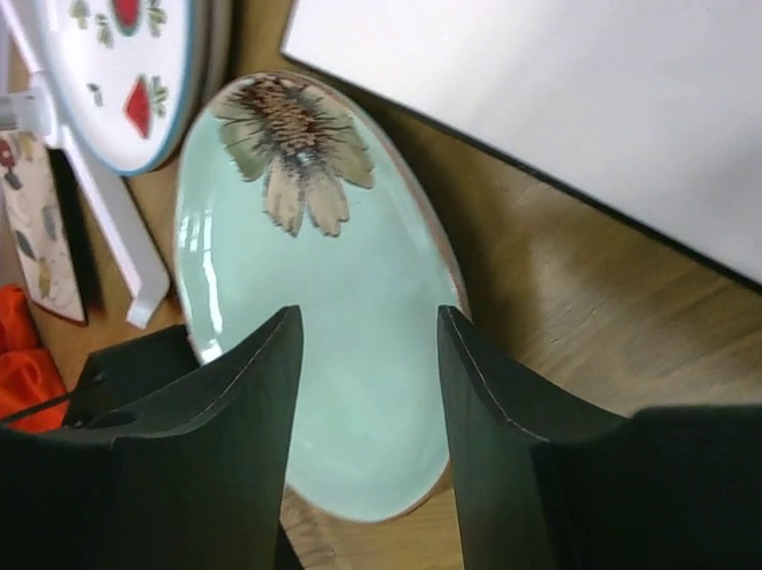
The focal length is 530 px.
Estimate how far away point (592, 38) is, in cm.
12.8
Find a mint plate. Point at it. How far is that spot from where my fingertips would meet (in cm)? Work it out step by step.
Where the fingertips would meet: pixel (367, 319), depth ≈ 14.9 cm
Mint plate: pixel (332, 267), depth ≈ 22.6 cm
Ahead = object depth − fingertip depth = 22.6 − 14.9 = 7.7 cm
Right of the fingertips ≈ -1.8 cm
Down from the fingertips ≈ -1.2 cm
Total distance = √(ahead² + right² + down²) = √(7.7² + (-1.8)² + (-1.2)²) = 8.0 cm
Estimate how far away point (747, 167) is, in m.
0.112
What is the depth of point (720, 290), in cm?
13.3
